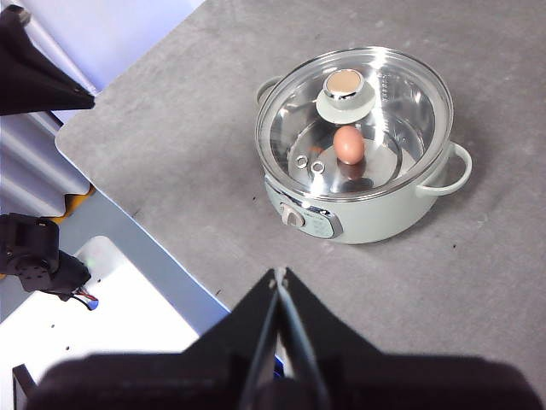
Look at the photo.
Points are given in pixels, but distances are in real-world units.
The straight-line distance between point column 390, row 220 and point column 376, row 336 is 143mm.
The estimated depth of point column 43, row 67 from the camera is 313mm.
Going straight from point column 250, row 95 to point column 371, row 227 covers 385mm.
